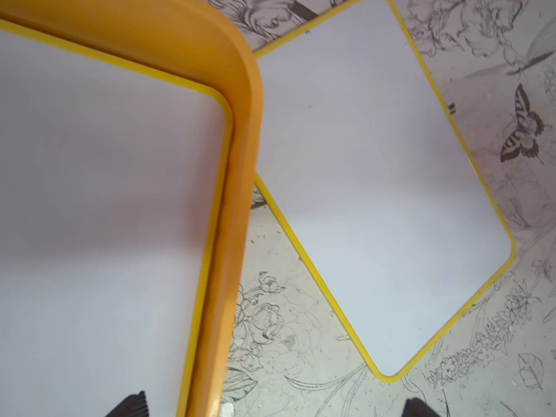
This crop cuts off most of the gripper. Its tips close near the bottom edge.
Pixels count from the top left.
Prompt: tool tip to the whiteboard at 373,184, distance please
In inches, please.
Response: 9.0

